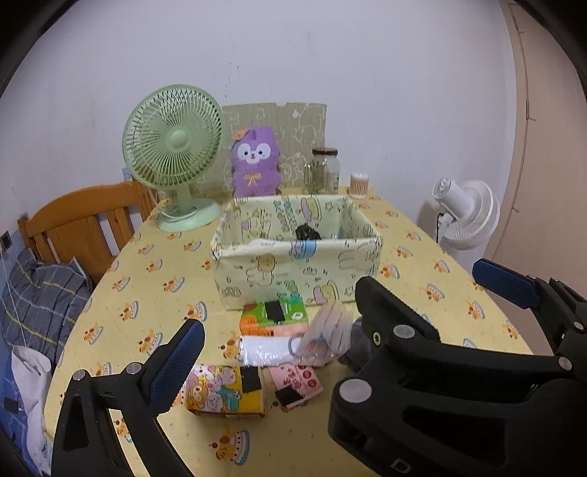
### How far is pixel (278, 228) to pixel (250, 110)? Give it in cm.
43.4

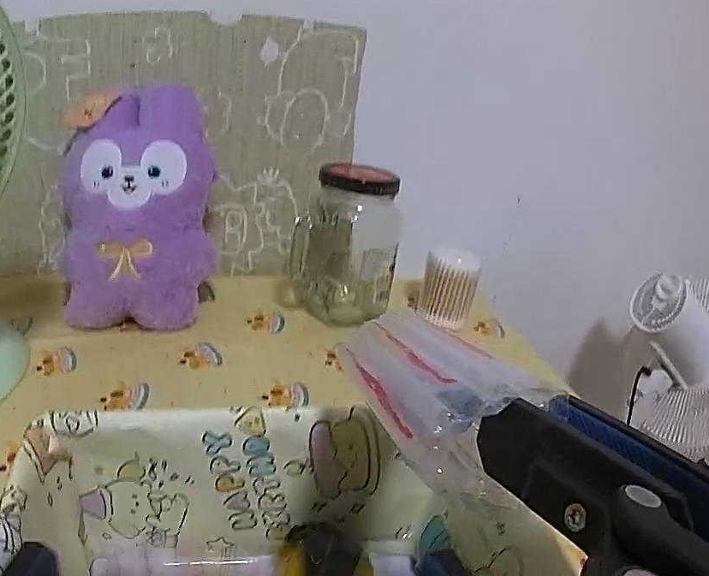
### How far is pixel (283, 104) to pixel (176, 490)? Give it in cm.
41.0

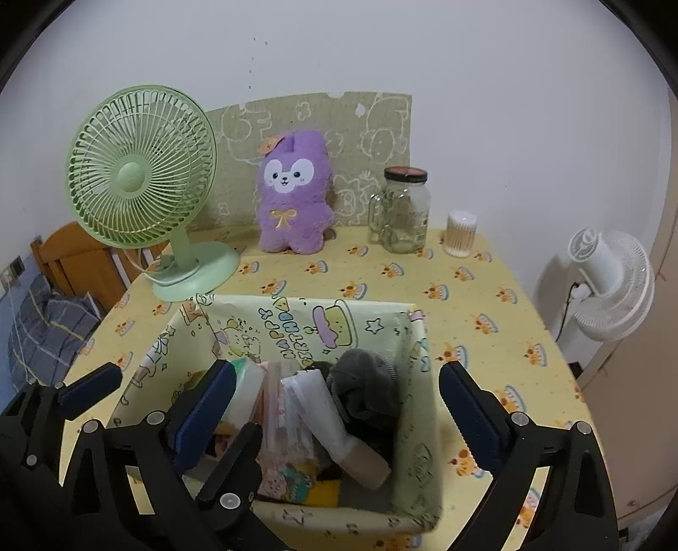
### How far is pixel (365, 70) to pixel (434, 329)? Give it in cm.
45.1

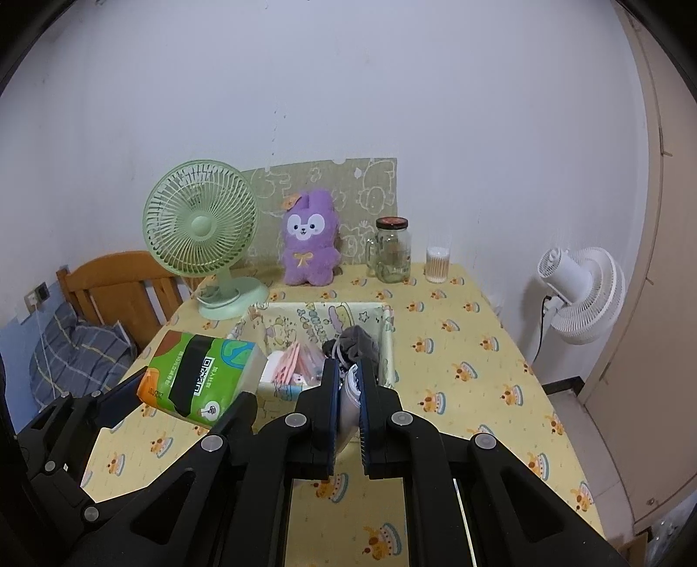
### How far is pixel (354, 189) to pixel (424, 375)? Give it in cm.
46.7

